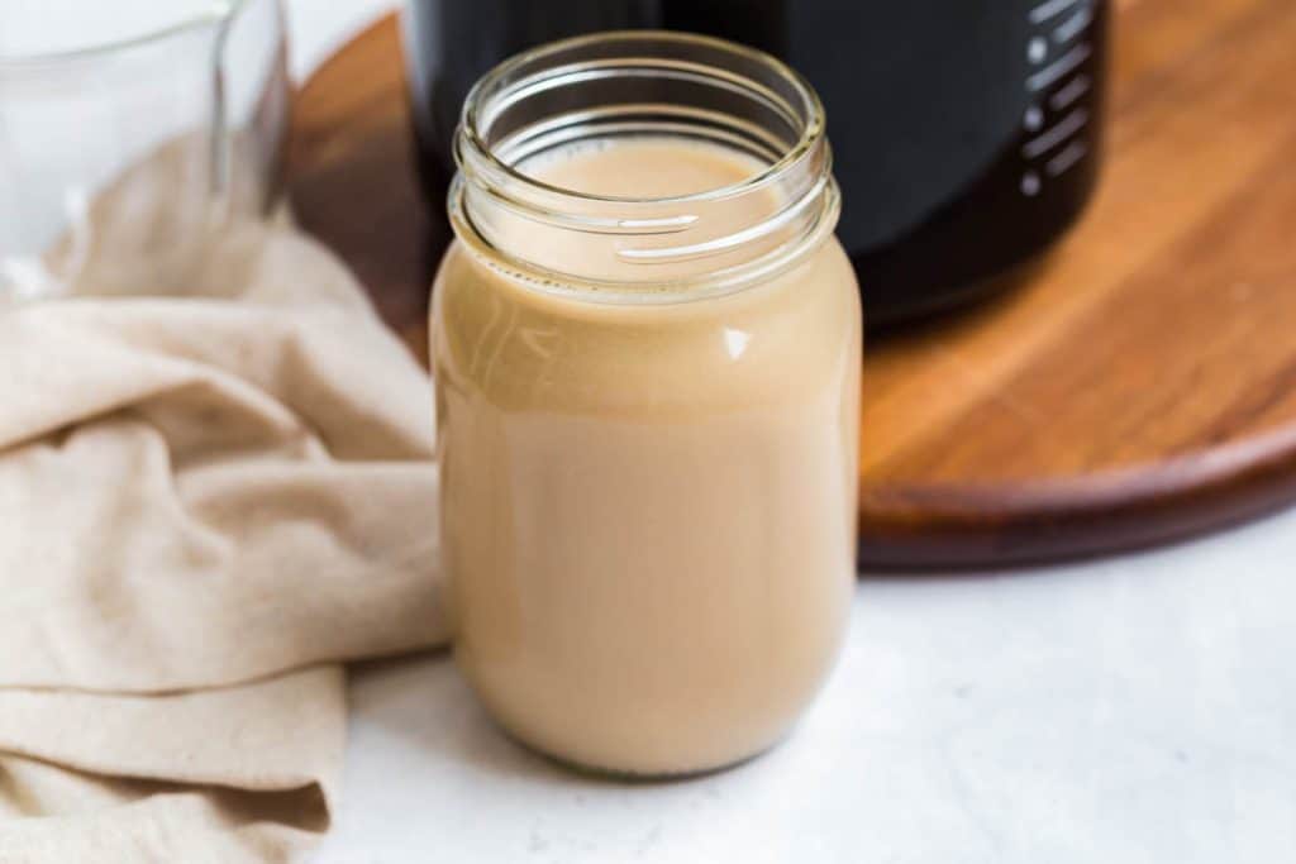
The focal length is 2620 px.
The breadth of the jar rim seen at column 623, row 220 is about 7 cm.
The longest measurement of the glass jar seen at column 644, row 399 is around 14 cm.
The physical width of the glass jar seen at column 644, row 399 comes out to 8 cm.
Measured in 3D, the distance from the jar rim seen at column 623, row 220 to the glass jar seen at column 644, row 399 is 3 cm.
